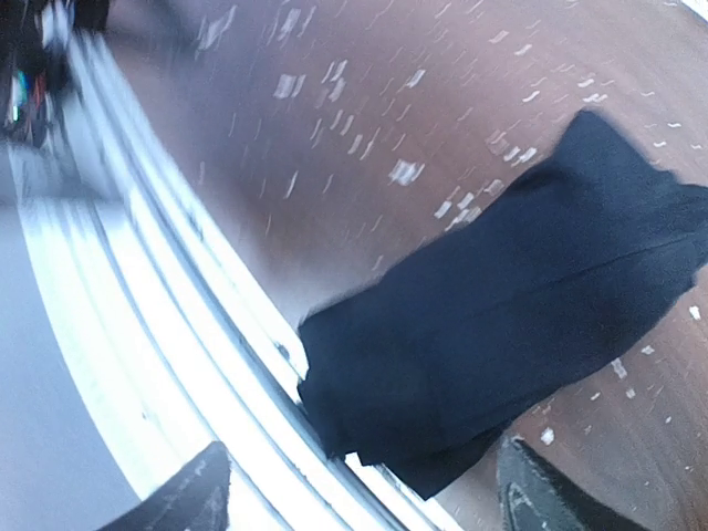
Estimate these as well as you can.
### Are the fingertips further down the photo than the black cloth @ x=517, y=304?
Yes.

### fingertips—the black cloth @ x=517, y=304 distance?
My estimate: 0.099m.

